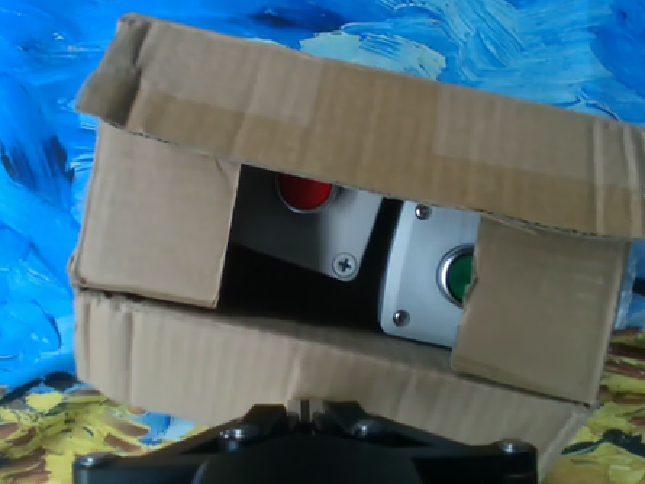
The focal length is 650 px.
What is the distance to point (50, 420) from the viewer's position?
38.1 cm

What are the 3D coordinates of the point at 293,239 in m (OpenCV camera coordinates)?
(-0.013, -0.001, 0.303)

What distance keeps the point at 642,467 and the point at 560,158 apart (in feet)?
0.792

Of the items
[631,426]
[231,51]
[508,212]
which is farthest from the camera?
[631,426]

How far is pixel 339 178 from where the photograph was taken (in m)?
0.225

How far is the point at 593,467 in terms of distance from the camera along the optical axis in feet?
1.268

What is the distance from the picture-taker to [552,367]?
25.2 cm

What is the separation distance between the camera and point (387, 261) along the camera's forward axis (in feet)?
1.036

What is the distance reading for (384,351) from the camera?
267 millimetres

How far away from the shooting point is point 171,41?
24.5 cm

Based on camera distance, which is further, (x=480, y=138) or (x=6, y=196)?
(x=6, y=196)

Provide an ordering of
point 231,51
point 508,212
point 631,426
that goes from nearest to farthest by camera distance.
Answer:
1. point 508,212
2. point 231,51
3. point 631,426

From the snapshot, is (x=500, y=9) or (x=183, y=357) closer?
(x=183, y=357)

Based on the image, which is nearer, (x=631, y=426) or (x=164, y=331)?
(x=164, y=331)

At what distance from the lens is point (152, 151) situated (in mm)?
251

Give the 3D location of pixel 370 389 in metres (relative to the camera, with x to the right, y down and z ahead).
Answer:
(0.018, 0.056, 0.251)

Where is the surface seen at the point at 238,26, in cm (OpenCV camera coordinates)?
(-5.0, -12.9, 39.1)

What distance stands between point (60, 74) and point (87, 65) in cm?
1.7

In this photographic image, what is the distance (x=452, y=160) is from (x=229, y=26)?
21.3 cm

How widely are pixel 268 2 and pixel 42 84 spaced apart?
0.469 feet

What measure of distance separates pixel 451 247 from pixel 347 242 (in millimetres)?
50

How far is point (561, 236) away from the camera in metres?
0.250

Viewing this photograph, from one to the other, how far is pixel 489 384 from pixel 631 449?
0.190 meters
